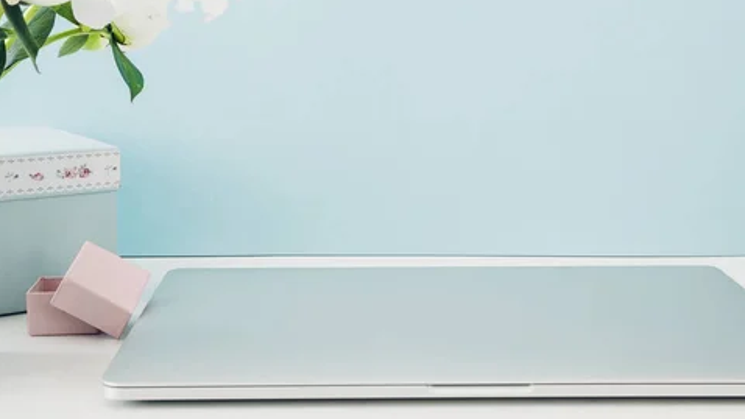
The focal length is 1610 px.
| the pink gift box located at (102, 288) observed depth | 82.9 centimetres |
| the pink gift box located at (102, 288)_width | 4.2 centimetres |
| distance from camera to the floral decorative box located at (44, 209) | 88.5 centimetres |
| more distant: the green leaf located at (21, 28) or the silver laptop | the silver laptop |
